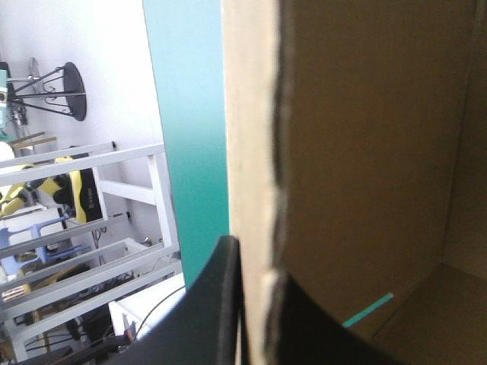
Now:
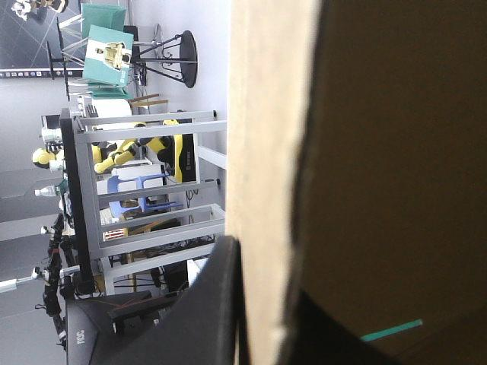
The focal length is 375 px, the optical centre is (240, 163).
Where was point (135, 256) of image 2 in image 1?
[43, 313]
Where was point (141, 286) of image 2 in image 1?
[54, 344]
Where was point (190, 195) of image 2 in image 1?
[97, 235]
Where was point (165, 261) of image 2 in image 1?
[82, 310]
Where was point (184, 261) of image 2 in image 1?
[105, 305]
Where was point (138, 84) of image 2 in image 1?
[17, 123]
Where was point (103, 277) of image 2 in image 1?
[11, 342]
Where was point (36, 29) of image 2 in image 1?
out of view
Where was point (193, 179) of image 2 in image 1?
[99, 217]
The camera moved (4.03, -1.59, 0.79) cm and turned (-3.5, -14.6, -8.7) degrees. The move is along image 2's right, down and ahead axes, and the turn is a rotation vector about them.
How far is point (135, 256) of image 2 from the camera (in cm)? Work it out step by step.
Match in image 1: (43, 313)
Lens distortion: small
With the camera's turn undone = (43, 313) rotated by (3.5, 14.6, 8.7) degrees = (139, 253)
Parallax in x = 139 - 135 = 4 px, too small to triangulate
Depth by eye ≈ 259.0 cm
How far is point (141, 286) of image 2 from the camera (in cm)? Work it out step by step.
Match in image 1: (54, 344)
Lens distortion: small
With the camera's turn undone = (54, 344) rotated by (3.5, 14.6, 8.7) degrees = (144, 282)
Parallax in y = 282 - 286 = -4 px, too small to triangulate
Depth by eye ≈ 247.3 cm
